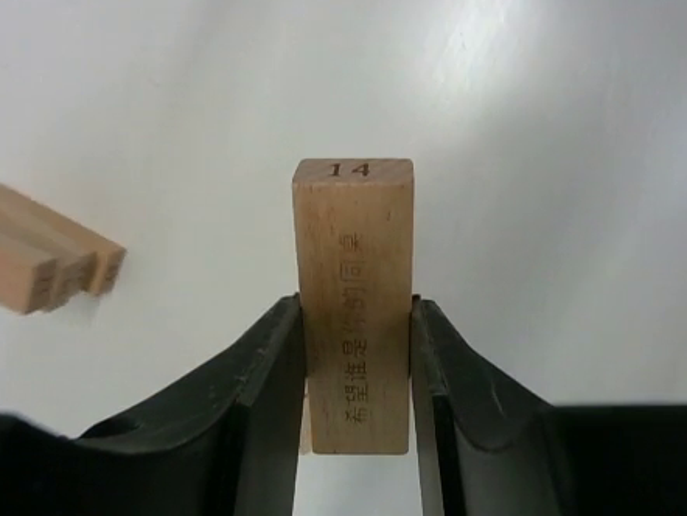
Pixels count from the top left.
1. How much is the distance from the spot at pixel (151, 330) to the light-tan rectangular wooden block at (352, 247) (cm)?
23.0
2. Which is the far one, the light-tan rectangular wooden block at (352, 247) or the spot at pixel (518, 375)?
spot at pixel (518, 375)
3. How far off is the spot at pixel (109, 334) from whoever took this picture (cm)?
33.4
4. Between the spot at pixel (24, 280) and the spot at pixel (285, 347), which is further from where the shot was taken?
spot at pixel (24, 280)
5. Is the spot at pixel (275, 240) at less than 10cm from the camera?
no
